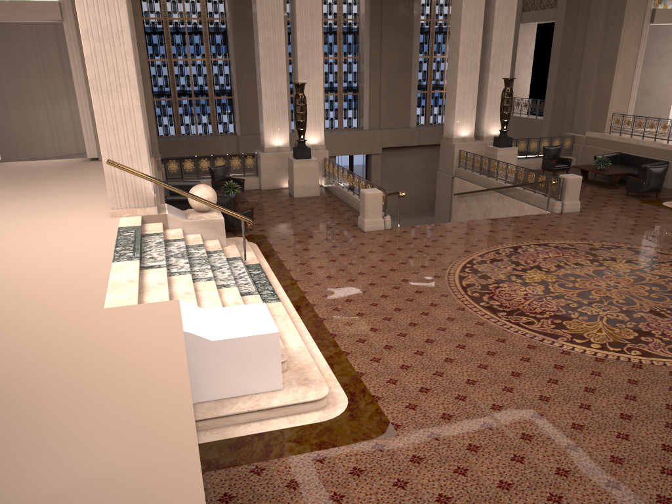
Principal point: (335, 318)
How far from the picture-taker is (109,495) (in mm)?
3407

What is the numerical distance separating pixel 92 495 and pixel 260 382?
267 centimetres

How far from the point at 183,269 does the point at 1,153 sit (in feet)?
55.9

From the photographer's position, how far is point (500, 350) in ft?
23.4

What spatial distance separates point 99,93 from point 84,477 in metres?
7.13

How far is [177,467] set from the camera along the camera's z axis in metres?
3.64

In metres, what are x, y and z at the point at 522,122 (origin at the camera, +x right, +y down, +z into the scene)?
(7.19, -7.58, 22.35)

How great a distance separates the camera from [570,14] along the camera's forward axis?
18982mm

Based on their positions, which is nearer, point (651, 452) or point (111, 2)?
point (651, 452)

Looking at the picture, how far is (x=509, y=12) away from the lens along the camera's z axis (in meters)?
16.6

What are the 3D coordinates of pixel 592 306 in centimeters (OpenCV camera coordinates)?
(371, -17, 837)

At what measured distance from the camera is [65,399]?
4393 mm

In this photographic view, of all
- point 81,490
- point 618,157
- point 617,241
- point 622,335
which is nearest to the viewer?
point 81,490

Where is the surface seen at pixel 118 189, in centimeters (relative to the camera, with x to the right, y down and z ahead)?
(-354, -209, 941)

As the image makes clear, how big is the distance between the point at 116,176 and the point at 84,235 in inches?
52.2

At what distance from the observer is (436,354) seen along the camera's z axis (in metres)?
7.07

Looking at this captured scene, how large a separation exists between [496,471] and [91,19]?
8.25 metres

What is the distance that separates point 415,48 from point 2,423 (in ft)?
74.3

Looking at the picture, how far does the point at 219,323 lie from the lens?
6012 millimetres

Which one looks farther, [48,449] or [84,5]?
[84,5]

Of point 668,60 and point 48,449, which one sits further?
point 668,60

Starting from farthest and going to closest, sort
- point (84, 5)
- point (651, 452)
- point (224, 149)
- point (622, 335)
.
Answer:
point (224, 149), point (84, 5), point (622, 335), point (651, 452)

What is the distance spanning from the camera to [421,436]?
5.53 meters
